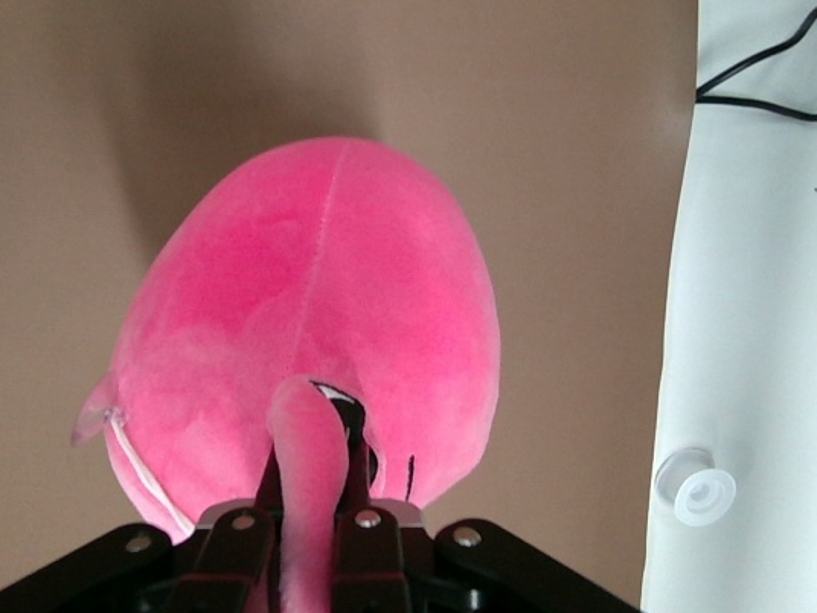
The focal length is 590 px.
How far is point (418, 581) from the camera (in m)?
0.106
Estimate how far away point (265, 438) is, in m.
0.161
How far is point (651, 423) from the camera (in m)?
0.493
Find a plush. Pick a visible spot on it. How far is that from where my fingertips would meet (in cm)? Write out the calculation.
Where the fingertips would meet: at (320, 473), depth: about 16.4 cm
Plush: at (326, 272), depth: about 18.8 cm
Forward = object depth - fingertip depth = 18.8 - 16.4 = 2.4 cm
Right of the fingertips: about 0.1 cm
Down from the fingertips: about -5.5 cm
Total distance = sqrt(forward^2 + right^2 + down^2) = sqrt(2.4^2 + 0.1^2 + (-5.5)^2) = 6.0 cm
